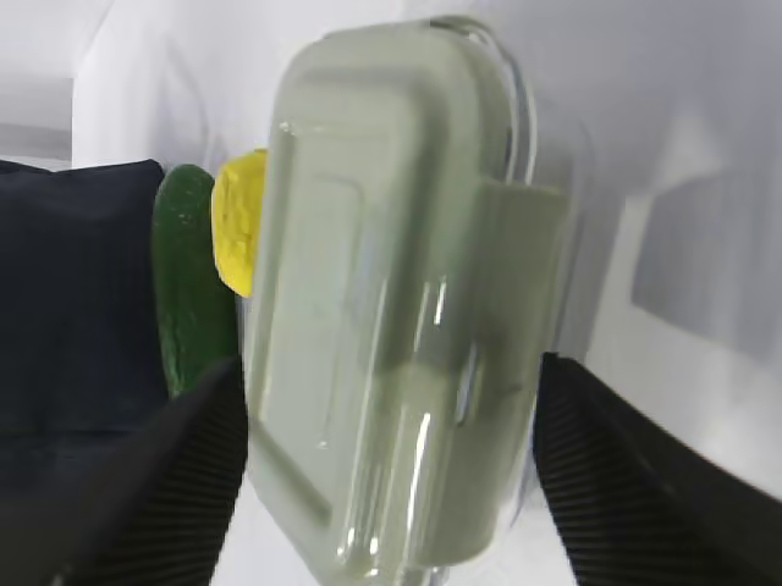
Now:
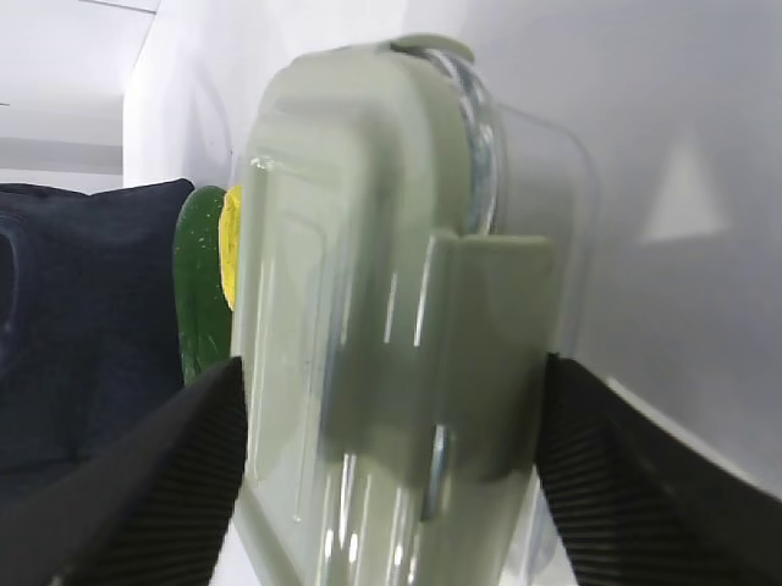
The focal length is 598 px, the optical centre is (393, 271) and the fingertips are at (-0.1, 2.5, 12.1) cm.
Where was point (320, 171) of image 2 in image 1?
[364, 132]
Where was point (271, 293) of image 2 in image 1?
[300, 246]
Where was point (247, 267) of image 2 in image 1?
[270, 227]
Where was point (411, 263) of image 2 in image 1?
[454, 206]
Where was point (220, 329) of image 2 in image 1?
[200, 302]
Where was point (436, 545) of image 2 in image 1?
[460, 452]
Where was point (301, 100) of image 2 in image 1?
[337, 71]
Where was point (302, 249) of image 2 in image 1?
[335, 205]
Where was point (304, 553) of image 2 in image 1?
[333, 470]
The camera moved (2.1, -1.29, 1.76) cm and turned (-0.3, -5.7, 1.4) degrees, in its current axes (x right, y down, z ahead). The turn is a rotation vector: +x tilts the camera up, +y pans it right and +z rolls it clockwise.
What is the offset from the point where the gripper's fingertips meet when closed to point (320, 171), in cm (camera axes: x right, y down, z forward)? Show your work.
Same point in image 1: (364, 132)
Lens distortion: small
Corrected for the turn = (364, 132) rotated by (0.3, 5.7, -1.4) degrees = (420, 129)
Shift in x = 420 - 320 = 100 px
Pixels from centre = 420 - 393 = 27 px
Depth = (focal length · move right - pixels from centre · move ahead) / shift = (598 · 2.1 - 27 · 1.76) / 100 = (1255.8 - 47.52) / 100 = 1208.28 / 100 = 12.1 cm
Right of the camera = (x - centre x) · depth / focal length = (320 - 393) · 12.1 / 598 = -1.5 cm
Down from the camera = (y - centre y) · depth / focal length = (171 - 271) · 12.1 / 598 = -2.0 cm
Offset = (right, down, depth) - fingertips = (-1.5, -2.0, 12.1) - (-0.1, 2.5, 12.1) = (-1.4, -4.5, 0.0) cm
Between the fingers? no
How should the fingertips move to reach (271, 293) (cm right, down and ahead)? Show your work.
Same point in image 1: (300, 246)
Lens distortion: small
Corrected for the turn = (300, 246) rotated by (0.3, 5.7, -1.4) degrees = (360, 245)
Shift in x = 360 - 271 = 89 px
Pixels from centre = 360 - 393 = -33 px
Depth = (focal length · move right - pixels from centre · move ahead) / shift = (598 · 2.1 - (-33) · 1.76) / 89 = (1255.8 - (-58.08)) / 89 = 1313.88 / 89 = 14.8 cm
Right of the camera = (x - centre x) · depth / focal length = (271 - 393) · 14.8 / 598 = -3.0 cm
Down from the camera = (y - centre y) · depth / focal length = (293 - 271) · 14.8 / 598 = 0.5 cm
Offset = (right, down, depth) - fingertips = (-3.0, 0.5, 14.8) - (-0.1, 2.5, 12.1) = (-2.9, -2.0, 2.7) cm
Between the fingers? no
